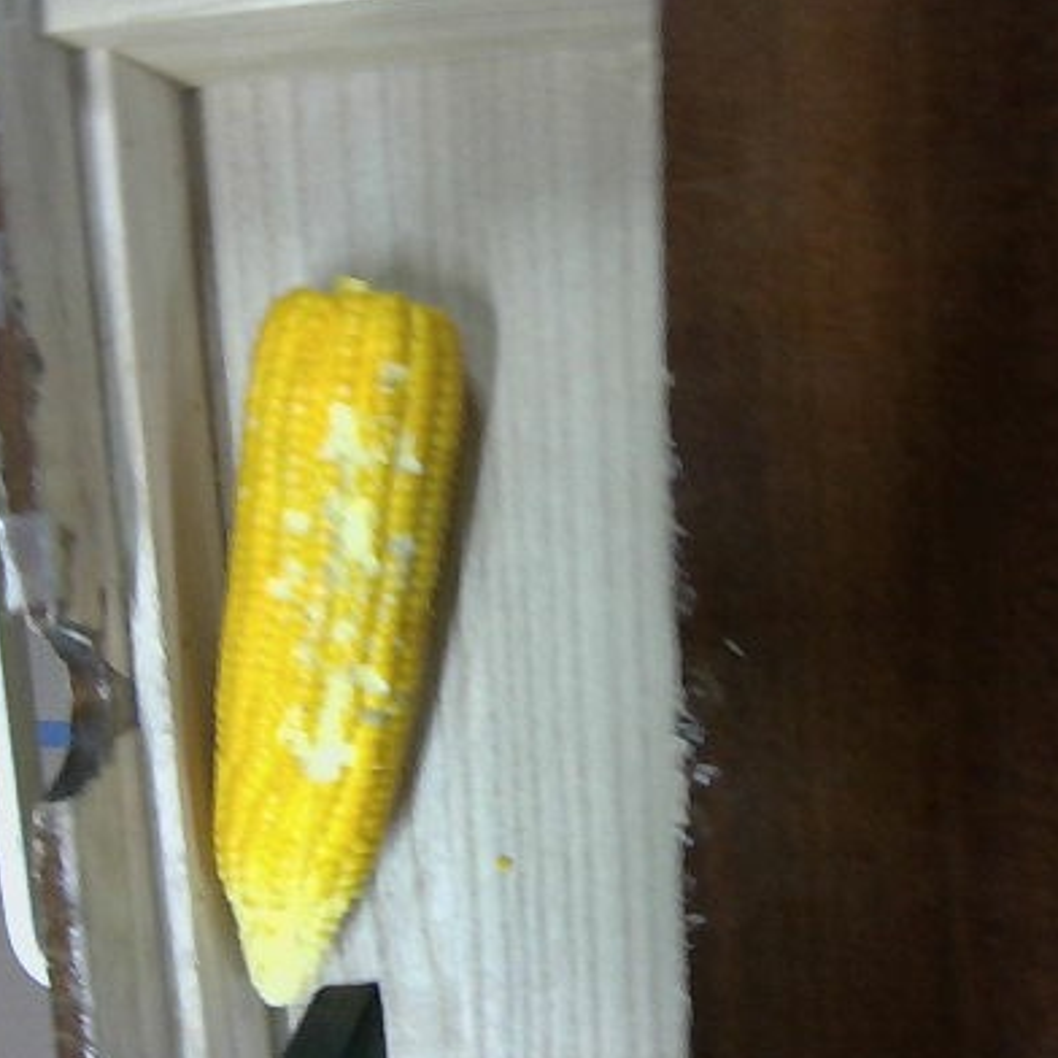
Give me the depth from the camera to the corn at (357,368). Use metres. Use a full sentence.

Seen from the camera, the corn at (357,368) lies at a depth of 0.288 m.

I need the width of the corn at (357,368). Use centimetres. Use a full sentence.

The width across the corn at (357,368) works out to 4.7 cm.

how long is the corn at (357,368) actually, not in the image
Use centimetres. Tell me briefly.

Lengthwise, the corn at (357,368) comes in at around 18.0 cm.

